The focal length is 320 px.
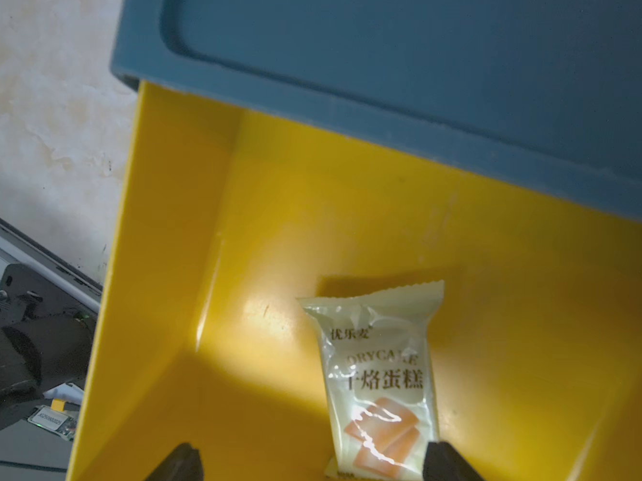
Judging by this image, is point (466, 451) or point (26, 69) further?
point (26, 69)

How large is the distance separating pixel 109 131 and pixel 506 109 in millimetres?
363

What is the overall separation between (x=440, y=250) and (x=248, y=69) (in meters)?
0.103

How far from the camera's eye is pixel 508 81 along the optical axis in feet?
0.229

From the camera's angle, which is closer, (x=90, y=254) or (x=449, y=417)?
(x=449, y=417)

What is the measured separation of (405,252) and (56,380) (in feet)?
1.058

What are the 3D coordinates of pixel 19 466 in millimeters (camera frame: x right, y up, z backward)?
(-322, -226, -325)

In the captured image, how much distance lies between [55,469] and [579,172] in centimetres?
48.0

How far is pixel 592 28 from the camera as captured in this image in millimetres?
68

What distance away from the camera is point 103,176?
32.6cm

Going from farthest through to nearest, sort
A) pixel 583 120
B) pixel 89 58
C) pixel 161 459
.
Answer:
pixel 89 58, pixel 161 459, pixel 583 120

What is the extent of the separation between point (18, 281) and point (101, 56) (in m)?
0.225

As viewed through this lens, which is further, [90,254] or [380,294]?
[90,254]

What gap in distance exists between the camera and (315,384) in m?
0.153

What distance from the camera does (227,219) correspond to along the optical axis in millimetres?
155

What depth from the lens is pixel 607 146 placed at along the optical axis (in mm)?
67

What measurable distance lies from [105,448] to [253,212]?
0.353ft

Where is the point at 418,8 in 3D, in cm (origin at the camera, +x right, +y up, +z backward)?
(2.1, 4.6, -7.2)

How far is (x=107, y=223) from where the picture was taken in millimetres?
327

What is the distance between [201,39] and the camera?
0.253 ft

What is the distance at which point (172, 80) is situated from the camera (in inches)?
3.01

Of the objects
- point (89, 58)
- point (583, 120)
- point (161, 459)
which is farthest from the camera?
point (89, 58)

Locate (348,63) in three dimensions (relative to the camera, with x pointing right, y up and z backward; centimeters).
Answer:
(0.6, 3.6, -7.3)
